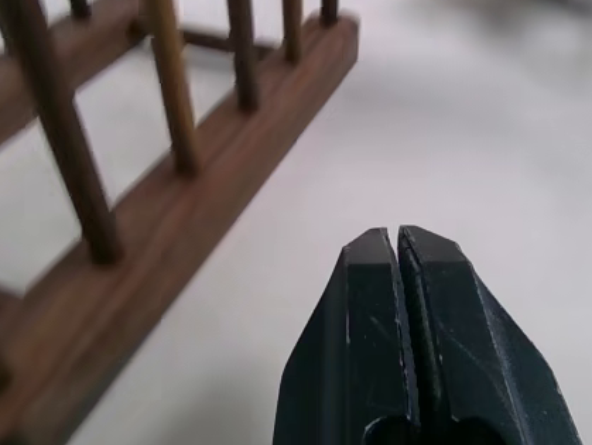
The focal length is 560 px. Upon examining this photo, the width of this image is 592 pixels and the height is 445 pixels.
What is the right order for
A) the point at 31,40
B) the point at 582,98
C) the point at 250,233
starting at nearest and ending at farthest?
the point at 31,40 → the point at 250,233 → the point at 582,98

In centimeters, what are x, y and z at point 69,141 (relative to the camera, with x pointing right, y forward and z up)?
(-4.5, 11.4, 1.6)

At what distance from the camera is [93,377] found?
131 millimetres

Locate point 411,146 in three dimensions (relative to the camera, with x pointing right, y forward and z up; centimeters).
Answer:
(4.3, 20.4, 2.8)

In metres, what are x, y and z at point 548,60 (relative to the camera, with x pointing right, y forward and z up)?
(0.119, 0.250, 0.077)

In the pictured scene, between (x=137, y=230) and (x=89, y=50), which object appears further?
(x=89, y=50)

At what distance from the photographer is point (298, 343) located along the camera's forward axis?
0.237 ft

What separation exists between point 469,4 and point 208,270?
0.223 metres

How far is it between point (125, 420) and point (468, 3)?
27.0cm

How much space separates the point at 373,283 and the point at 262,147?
0.375 feet

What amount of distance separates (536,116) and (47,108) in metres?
0.181

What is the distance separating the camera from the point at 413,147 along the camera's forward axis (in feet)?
0.667

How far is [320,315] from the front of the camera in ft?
0.243

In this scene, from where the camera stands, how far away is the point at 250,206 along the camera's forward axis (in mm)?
183

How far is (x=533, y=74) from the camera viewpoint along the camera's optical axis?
24.0cm

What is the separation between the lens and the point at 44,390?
11.9 centimetres

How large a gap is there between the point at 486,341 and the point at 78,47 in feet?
0.727

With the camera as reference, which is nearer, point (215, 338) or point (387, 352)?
point (387, 352)

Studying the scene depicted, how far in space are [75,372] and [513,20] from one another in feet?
0.869

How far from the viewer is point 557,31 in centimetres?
27.2

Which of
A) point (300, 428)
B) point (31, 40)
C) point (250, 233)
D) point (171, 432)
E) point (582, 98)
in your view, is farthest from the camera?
point (582, 98)

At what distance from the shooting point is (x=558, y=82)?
0.235m

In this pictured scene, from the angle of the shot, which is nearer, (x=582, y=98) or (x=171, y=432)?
(x=171, y=432)
